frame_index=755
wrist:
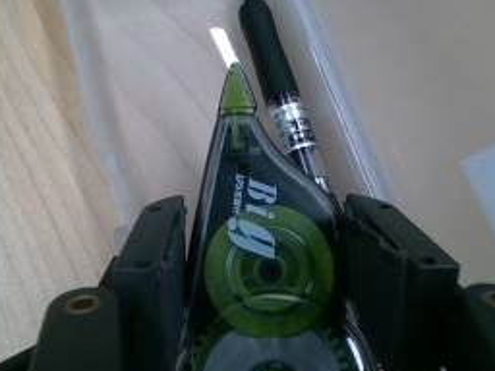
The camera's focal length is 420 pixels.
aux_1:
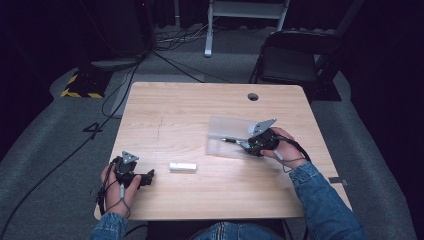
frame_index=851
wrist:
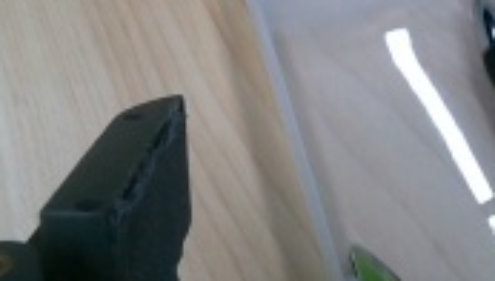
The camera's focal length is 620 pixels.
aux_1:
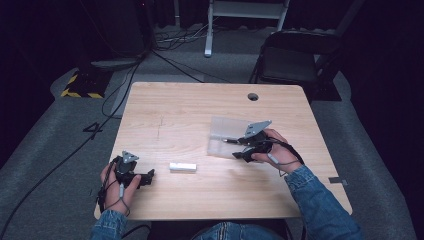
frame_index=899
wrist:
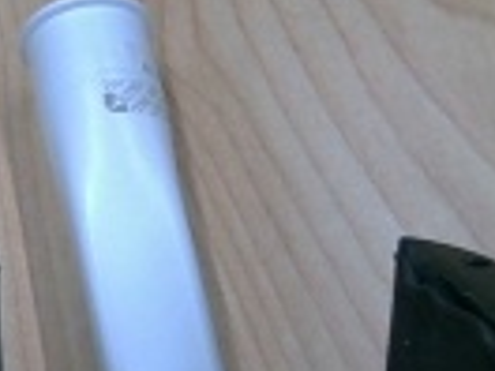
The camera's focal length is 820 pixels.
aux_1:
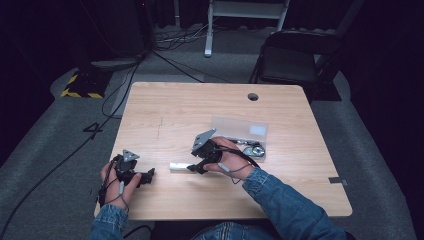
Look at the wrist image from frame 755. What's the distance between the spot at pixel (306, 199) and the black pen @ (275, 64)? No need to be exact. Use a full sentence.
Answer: The direct distance between the spot at pixel (306, 199) and the black pen @ (275, 64) works out to 6 centimetres.
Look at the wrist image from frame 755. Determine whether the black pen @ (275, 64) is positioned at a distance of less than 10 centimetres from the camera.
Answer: No
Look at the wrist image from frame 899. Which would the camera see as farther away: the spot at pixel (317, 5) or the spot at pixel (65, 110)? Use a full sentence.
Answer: Between the spot at pixel (317, 5) and the spot at pixel (65, 110), the one lying at greater depth is the spot at pixel (317, 5).
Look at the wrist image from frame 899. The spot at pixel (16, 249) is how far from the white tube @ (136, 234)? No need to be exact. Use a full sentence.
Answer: The direct distance between the white tube @ (136, 234) and the spot at pixel (16, 249) works out to 3 centimetres.
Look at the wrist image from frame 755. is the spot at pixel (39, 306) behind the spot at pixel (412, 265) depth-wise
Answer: Yes
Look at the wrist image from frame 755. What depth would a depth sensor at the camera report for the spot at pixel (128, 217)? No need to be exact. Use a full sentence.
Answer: The spot at pixel (128, 217) is at a depth of 13 centimetres.
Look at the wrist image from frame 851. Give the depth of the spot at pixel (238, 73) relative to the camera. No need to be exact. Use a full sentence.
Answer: The estimated depth of the spot at pixel (238, 73) from the camera is 17 centimetres.
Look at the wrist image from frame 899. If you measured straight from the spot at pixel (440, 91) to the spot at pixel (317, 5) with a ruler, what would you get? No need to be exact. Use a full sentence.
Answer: Going straight from the spot at pixel (440, 91) to the spot at pixel (317, 5) covers 3 centimetres.
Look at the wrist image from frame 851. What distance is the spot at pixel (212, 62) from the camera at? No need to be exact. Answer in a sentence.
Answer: The distance between the camera and the spot at pixel (212, 62) comes out to 17 centimetres.
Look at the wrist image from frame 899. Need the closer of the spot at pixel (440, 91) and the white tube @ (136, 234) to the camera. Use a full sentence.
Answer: Looking at the spot at pixel (440, 91) and the white tube @ (136, 234), what sits nearer the lens is the white tube @ (136, 234).
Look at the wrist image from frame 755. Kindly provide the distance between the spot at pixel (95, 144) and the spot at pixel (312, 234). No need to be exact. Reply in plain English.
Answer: Straight-line distance, the spot at pixel (95, 144) to the spot at pixel (312, 234): 8 centimetres.
